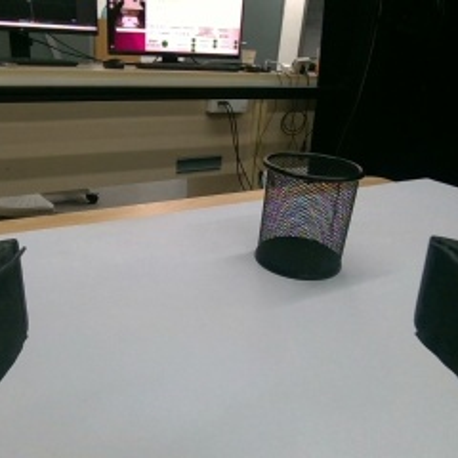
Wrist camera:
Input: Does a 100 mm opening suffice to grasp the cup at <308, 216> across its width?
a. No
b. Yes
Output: b
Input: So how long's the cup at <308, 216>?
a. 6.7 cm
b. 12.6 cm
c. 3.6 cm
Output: b
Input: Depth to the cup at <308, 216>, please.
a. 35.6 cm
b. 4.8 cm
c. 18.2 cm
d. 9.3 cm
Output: a
